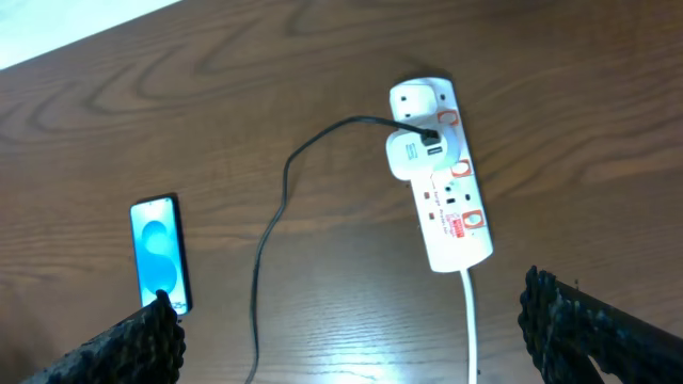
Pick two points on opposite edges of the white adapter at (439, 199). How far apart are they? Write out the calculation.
Real size ≈ 20.6 cm
Edges: (409, 80), (458, 270)
Size in the image = √((458 − 409)² + (270 − 80)²) = 196 px
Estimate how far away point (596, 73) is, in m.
0.352
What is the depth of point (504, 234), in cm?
36.8
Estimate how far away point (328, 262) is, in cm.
41.6
